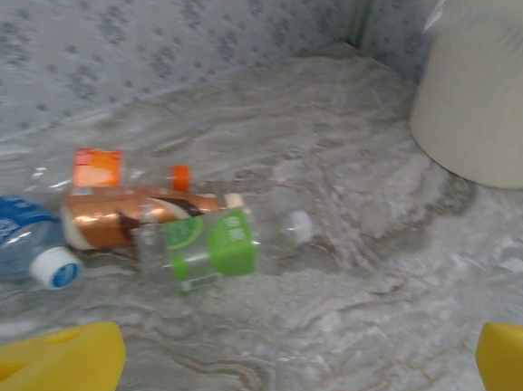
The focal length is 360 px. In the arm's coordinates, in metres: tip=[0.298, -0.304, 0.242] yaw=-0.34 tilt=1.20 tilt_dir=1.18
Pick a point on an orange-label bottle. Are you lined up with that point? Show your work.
Orange-label bottle: at (98, 168)
Spot straight below the gripper: below the image
Gap right in the image ≈ -0.182 m
Gap up in the image ≈ 0.234 m
Image right, in the arm's axes = (cos(yaw), sin(yaw)) = (cos(-0.34), sin(-0.34)) = (0.943, -0.333)
Image up, in the arm's axes = (-sin(yaw), cos(yaw)) = (0.333, 0.943)
Move = gap right · image right + gap up · image up = -0.182 · (0.943, -0.333) + 0.234 · (0.333, 0.943) = (-0.094, 0.281) m
New position = tip + move = (0.298, -0.304) + (-0.094, 0.281) = (0.204, -0.023) m
Length of the move = √((-0.094)² + 0.281²) = 0.296 m
Lined up (within 0.02 m)? 0.296 ≥ 0.02, so no
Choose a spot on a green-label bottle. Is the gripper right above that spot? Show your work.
Green-label bottle: at (208, 250)
Spot straight below the gripper: below the image
Gap right in the image ≈ -0.057 m
Gap up in the image ≈ 0.142 m
Image right, in the arm's axes = (cos(yaw), sin(yaw)) = (cos(-0.34), sin(-0.34)) = (0.943, -0.333)
Image up, in the arm's axes = (-sin(yaw), cos(yaw)) = (0.333, 0.943)
Move = gap right · image right + gap up · image up = -0.057 · (0.943, -0.333) + 0.142 · (0.333, 0.943) = (-0.006, 0.153) m
New position = tip + move = (0.298, -0.304) + (-0.006, 0.153) = (0.292, -0.151) m
Length of the move = √((-0.006)² + 0.153²) = 0.153 m
Lined up (within 0.02 m)? 0.153 ≥ 0.02, so no
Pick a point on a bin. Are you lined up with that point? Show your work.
Bin: at (508, 109)
Spot straight below the gripper: below the image
Gap right in the image ≈ 0.252 m
Gap up in the image ≈ 0.317 m
Image right, in the arm's axes = (cos(yaw), sin(yaw)) = (cos(-0.34), sin(-0.34)) = (0.943, -0.333)
Image up, in the arm's axes = (-sin(yaw), cos(yaw)) = (0.333, 0.943)
Move = gap right · image right + gap up · image up = 0.252 · (0.943, -0.333) + 0.317 · (0.333, 0.943) = (0.343, 0.215) m
New position = tip + move = (0.298, -0.304) + (0.343, 0.215) = (0.641, -0.089) m
Length of the move = √(0.343² + 0.215²) = 0.405 m
Lined up (within 0.02 m)? 0.405 ≥ 0.02, so no
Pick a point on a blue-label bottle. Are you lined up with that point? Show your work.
Blue-label bottle: at (23, 242)
Spot straight below the gripper: below the image
Gap right in the image ≈ -0.208 m
Gap up in the image ≈ 0.139 m
Image right, in the arm's axes = (cos(yaw), sin(yaw)) = (cos(-0.34), sin(-0.34)) = (0.943, -0.333)
Image up, in the arm's axes = (-sin(yaw), cos(yaw)) = (0.333, 0.943)
Move = gap right · image right + gap up · image up = -0.208 · (0.943, -0.333) + 0.139 · (0.333, 0.943) = (-0.150, 0.200) m
New position = tip + move = (0.298, -0.304) + (-0.150, 0.200) = (0.148, -0.104) m
Length of the move = √((-0.150)² + 0.200²) = 0.250 m
Lined up (within 0.02 m)? 0.250 ≥ 0.02, so no
